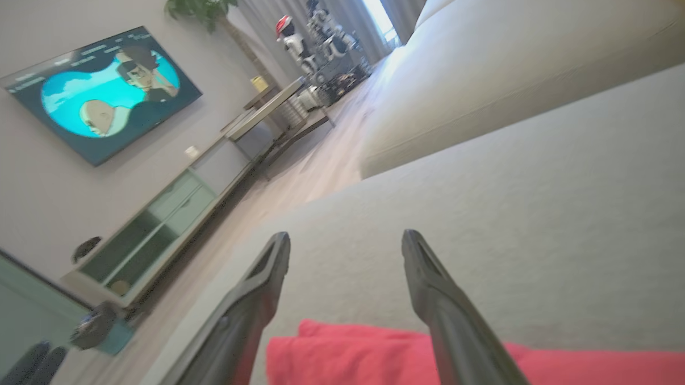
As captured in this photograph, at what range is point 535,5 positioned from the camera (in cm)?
58.5

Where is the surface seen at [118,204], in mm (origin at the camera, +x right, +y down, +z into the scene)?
(-1653, 85, 2032)

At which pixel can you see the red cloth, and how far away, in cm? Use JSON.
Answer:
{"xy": [376, 360], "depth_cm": 12.9}

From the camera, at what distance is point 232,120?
288.5 centimetres

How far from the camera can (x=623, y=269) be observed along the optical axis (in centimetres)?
13.1

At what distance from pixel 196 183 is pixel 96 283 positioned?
101.4 cm

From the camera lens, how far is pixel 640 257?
131 millimetres

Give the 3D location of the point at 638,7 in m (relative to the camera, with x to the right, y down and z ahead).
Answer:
(0.420, -0.264, 0.389)

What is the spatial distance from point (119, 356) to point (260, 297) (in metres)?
2.325

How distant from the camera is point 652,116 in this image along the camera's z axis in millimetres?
194

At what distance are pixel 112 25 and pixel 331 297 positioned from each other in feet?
10.287

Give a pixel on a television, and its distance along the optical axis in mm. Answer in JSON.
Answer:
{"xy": [100, 90], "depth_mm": 2128}

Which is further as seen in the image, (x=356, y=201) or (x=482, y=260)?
(x=356, y=201)

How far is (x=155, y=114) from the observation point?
236.8 centimetres

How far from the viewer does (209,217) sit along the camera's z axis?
237.3 cm

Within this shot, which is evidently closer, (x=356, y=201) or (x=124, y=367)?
(x=356, y=201)

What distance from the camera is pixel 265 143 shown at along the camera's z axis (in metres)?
2.841

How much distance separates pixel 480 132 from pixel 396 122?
16.8cm
